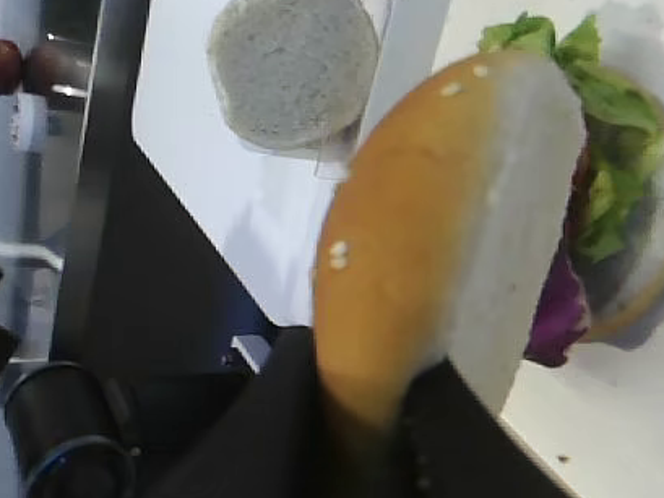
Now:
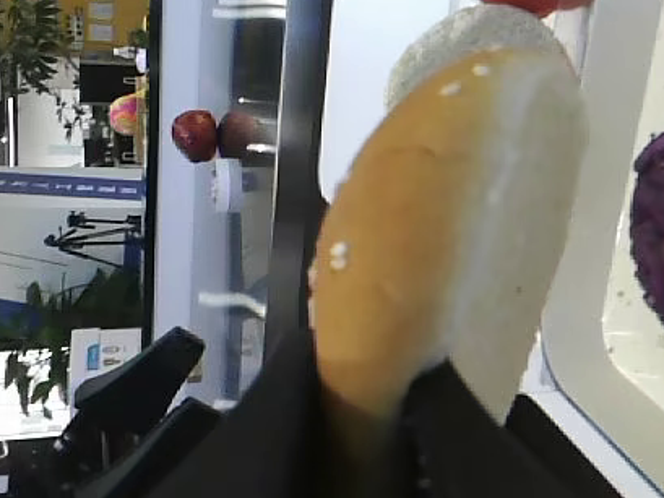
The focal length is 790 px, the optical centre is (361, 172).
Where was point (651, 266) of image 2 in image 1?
hidden
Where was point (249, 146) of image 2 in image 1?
[55, 87]
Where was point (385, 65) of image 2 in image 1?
[208, 15]
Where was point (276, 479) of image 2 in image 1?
on the gripper
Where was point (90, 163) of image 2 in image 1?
out of view
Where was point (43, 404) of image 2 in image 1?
out of view
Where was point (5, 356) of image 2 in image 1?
out of view
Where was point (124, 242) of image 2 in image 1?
out of view
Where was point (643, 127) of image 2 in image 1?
hidden
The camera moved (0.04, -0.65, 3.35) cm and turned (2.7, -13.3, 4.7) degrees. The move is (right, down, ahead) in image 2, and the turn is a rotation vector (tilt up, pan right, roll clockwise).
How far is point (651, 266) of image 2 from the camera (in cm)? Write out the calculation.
In image 1: hidden, so can't triangulate
Depth by eye ≈ 22.0 cm
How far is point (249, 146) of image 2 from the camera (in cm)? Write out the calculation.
In image 1: (55, 87)
Lens distortion: small
Without the rotation = (55, 87) rotated by (-2.7, 13.3, -4.7) degrees = (248, 145)
Shift in x = 248 - 249 = -1 px, too small to triangulate
Depth by eye ≈ 110.7 cm
